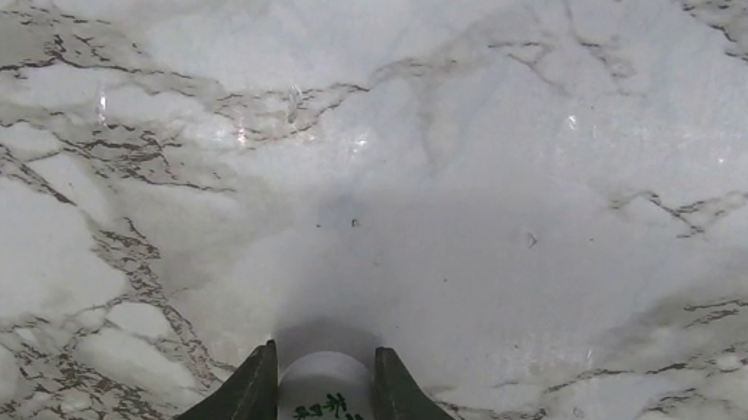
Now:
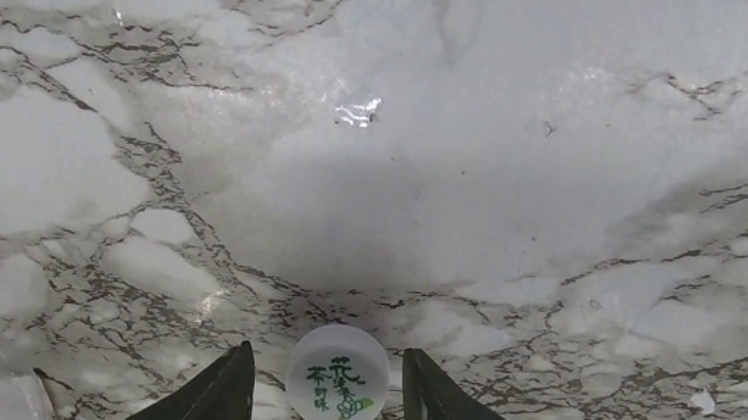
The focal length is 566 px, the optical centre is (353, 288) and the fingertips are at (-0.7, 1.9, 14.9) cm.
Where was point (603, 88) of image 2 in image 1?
[587, 203]
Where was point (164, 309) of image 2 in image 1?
[138, 402]
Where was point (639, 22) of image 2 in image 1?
[622, 142]
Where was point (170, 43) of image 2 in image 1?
[153, 143]
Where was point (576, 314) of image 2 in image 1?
out of view
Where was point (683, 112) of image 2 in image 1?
[667, 230]
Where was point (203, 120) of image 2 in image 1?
[183, 217]
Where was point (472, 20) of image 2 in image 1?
[456, 133]
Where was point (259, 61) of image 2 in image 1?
[241, 163]
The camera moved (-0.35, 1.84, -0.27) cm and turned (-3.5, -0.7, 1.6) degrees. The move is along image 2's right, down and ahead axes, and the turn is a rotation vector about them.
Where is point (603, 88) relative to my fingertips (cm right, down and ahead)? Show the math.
In image 1: (587, 203)
Lens distortion: small
With the camera's turn undone = (587, 203) rotated by (3.5, 0.7, -1.6) degrees = (595, 160)
Parallax in y = 160 - 88 = 72 px
Pixels from centre = 160 - 288 = -128 px
Depth = (focal length × move down - pixels from centre × move ahead) / parallax = (566 × 1.84 - (-128) × (-0.27)) / 72 = (1041.44 - 34.56) / 72 = 1006.88 / 72 = 14.0 cm
Right of the camera = (x - centre x) × depth / focal length = (603 - 353) × 14.0 / 566 = 6.2 cm
Down from the camera = (y - centre y) × depth / focal length = (88 - 288) × 14.0 / 566 = -4.9 cm
From the fingertips = (right, down, depth) - fingertips = (6.2, -4.9, 14.0) - (-0.7, 1.9, 14.9) = (6.9, -6.8, -0.9) cm
Between the fingers? no
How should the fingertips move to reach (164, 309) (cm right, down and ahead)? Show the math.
In image 1: (138, 402)
Lens distortion: small
With the camera's turn undone = (138, 402) rotated by (3.5, 0.7, -1.6) degrees = (151, 372)
Parallax in y = 372 - 309 = 63 px
Pixels from centre = 372 - 288 = 84 px
Depth = (focal length × move down - pixels from centre × move ahead) / parallax = (566 × 1.84 - 84 × (-0.27)) / 63 = (1041.44 - (-22.68)) / 63 = 1064.12 / 63 = 16.9 cm
Right of the camera = (x - centre x) × depth / focal length = (164 - 353) × 16.9 / 566 = -5.6 cm
Down from the camera = (y - centre y) × depth / focal length = (309 - 288) × 16.9 / 566 = 0.6 cm
From the fingertips = (right, down, depth) - fingertips = (-5.6, 0.6, 16.9) - (-0.7, 1.9, 14.9) = (-4.9, -1.3, 2.0) cm
Between the fingers? no
